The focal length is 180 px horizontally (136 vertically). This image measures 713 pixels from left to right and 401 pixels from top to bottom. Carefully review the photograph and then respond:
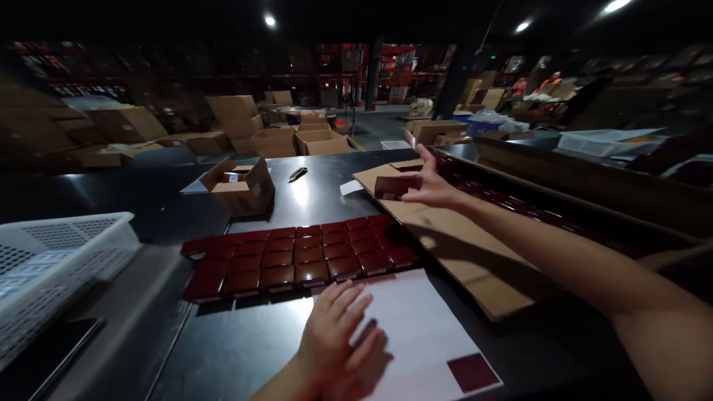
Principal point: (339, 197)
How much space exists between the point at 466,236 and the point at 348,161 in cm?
76.3

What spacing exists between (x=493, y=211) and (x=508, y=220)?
0.023m

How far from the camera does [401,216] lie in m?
0.475

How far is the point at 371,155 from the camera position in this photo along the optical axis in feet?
3.567

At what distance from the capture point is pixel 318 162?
1.003 meters

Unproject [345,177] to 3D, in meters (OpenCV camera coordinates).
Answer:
(0.028, -0.126, 0.842)

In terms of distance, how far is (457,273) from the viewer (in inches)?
13.04

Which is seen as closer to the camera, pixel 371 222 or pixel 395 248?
pixel 395 248

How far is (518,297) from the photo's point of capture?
28.3cm

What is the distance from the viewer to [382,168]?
2.319 ft

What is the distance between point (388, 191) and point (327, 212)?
311 mm

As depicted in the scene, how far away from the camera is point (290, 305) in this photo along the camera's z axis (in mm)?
346

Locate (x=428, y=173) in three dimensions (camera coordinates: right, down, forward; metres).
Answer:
(0.152, -0.054, 0.301)

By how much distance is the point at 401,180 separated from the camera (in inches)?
13.08

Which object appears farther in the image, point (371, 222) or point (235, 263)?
point (371, 222)

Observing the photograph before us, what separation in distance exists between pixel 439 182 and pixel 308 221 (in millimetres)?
403

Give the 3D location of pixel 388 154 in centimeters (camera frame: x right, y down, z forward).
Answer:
(31.3, -35.7, 111.7)

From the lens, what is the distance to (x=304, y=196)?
70.2 cm

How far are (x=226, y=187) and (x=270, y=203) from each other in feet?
0.555

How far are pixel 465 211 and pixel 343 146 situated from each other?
2.074 metres
